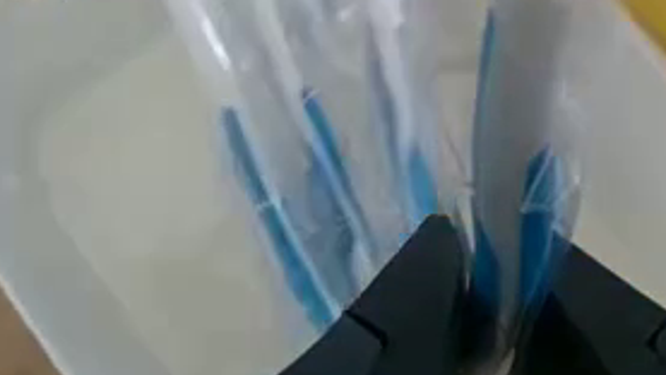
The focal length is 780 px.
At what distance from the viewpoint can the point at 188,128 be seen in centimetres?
22.8

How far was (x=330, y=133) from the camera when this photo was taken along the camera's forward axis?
16.5cm

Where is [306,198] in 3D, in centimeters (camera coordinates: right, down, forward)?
(-0.5, 0.2, 17.4)

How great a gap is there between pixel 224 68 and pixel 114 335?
0.285ft

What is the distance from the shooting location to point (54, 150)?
227 millimetres

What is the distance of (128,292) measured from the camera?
8.77 inches

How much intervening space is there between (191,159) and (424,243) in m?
0.143

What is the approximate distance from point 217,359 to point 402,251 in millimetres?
139

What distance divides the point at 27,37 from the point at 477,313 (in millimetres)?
145

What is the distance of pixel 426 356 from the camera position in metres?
0.067

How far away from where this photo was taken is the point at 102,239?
22.4 cm

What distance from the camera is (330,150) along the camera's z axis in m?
0.165

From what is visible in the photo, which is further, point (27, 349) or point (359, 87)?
point (27, 349)

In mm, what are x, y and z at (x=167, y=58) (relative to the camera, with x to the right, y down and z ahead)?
(-48, -38, 229)

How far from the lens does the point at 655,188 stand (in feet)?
0.641

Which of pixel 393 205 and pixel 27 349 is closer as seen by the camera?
pixel 393 205

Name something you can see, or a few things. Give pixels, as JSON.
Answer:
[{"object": "clear-wrapped blue toothbrush", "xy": [525, 37]}]
